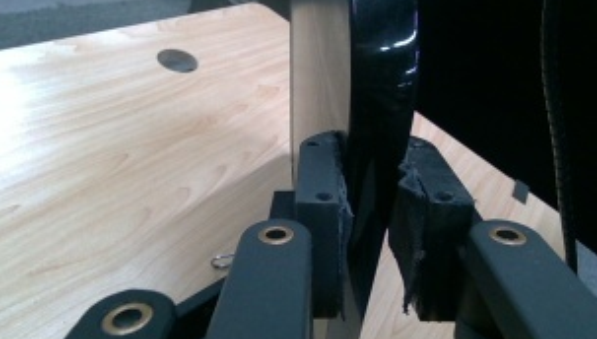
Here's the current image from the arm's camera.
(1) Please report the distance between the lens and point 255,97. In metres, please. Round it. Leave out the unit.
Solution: 0.53
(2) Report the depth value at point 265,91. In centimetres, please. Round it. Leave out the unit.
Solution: 55
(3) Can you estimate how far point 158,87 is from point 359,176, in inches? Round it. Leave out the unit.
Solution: 17
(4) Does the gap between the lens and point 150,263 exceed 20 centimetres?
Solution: yes
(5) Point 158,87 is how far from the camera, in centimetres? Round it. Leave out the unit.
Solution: 49
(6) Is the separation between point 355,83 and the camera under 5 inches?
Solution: yes
